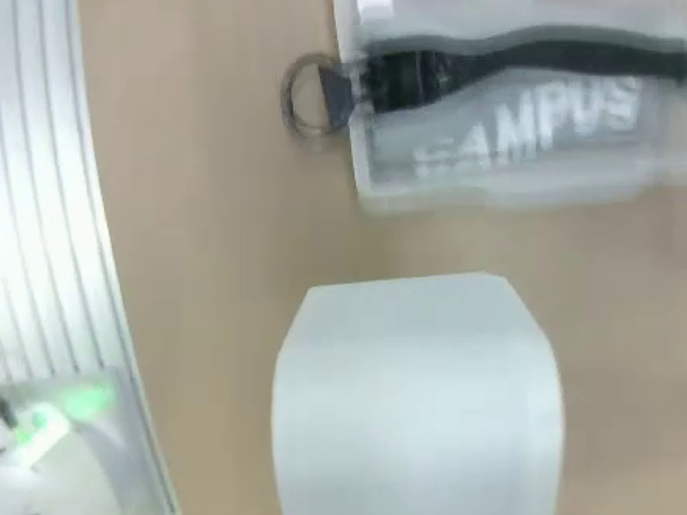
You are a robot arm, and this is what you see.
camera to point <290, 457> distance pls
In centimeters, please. Around 8.5 cm.
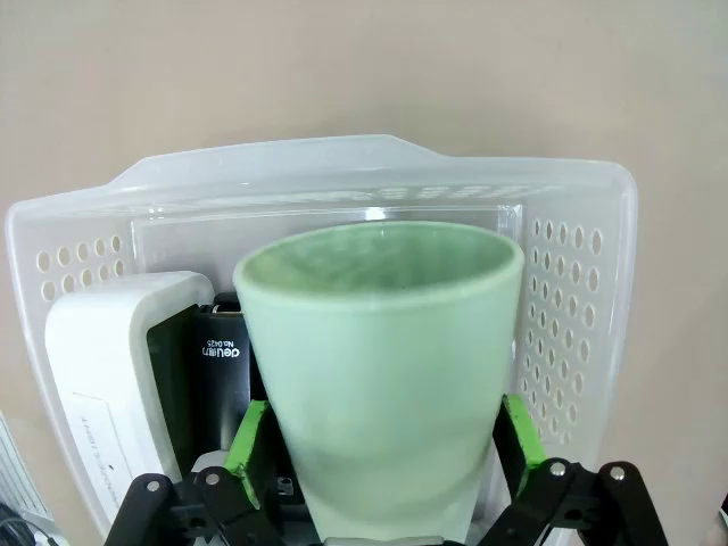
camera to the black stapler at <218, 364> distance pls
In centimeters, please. Around 15.3 cm.
